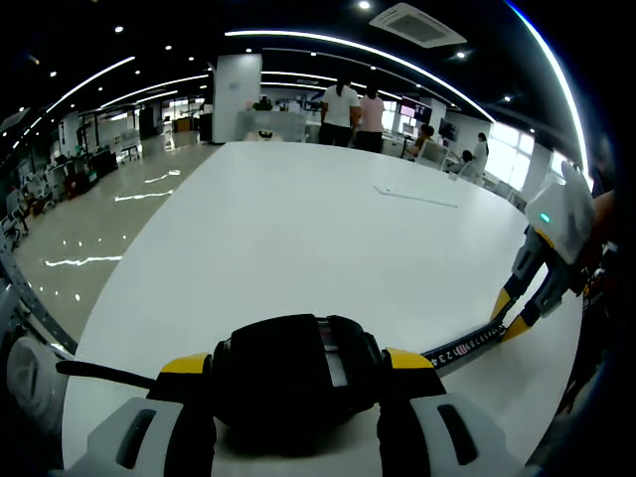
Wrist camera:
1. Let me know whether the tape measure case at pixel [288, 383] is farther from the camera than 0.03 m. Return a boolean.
true
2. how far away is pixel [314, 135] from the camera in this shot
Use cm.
276.4 cm
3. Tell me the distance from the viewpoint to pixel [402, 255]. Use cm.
27.4 cm
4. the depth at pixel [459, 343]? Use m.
0.151 m
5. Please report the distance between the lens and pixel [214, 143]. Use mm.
4498 mm
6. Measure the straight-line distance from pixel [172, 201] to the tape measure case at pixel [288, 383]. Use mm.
387 mm
